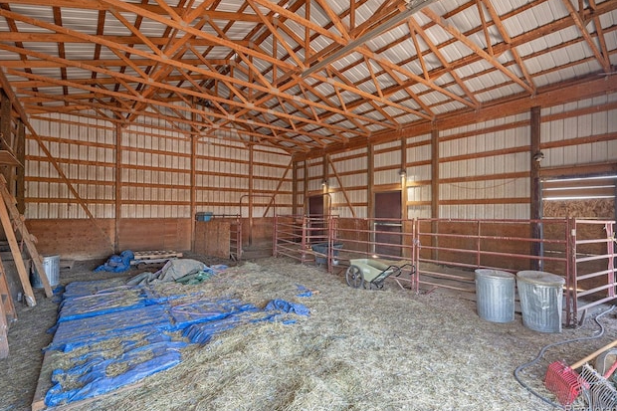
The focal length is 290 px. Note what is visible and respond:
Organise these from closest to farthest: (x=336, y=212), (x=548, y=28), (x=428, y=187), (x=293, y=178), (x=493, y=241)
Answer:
(x=548, y=28) < (x=493, y=241) < (x=428, y=187) < (x=336, y=212) < (x=293, y=178)

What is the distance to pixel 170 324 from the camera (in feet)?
12.5

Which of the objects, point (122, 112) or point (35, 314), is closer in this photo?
point (35, 314)

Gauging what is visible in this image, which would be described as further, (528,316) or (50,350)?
(528,316)

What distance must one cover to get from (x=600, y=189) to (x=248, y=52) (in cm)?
726

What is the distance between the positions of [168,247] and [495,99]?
11.4 metres

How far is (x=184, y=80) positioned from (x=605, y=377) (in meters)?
11.3

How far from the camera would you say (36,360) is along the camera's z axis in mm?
3089

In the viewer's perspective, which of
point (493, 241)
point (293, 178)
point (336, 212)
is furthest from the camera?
point (293, 178)

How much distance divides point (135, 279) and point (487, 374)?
6.25 m

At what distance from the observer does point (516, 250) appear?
273 inches

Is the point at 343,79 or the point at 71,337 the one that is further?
the point at 343,79

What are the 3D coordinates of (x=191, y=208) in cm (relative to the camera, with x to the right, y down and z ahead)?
(-465, 12, 1174)

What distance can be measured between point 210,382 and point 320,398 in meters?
0.99

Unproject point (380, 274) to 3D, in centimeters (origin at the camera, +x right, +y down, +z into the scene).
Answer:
(135, 128, 548)

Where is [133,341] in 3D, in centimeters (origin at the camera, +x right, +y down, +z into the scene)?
(-197, 154, 333)

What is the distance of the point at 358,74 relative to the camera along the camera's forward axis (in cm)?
789

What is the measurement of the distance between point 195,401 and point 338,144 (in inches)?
424

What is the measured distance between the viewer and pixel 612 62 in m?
5.48

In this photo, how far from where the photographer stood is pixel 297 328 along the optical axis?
372cm

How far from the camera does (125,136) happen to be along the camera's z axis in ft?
34.4

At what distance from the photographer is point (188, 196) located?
11724mm

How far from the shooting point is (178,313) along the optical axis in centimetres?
423
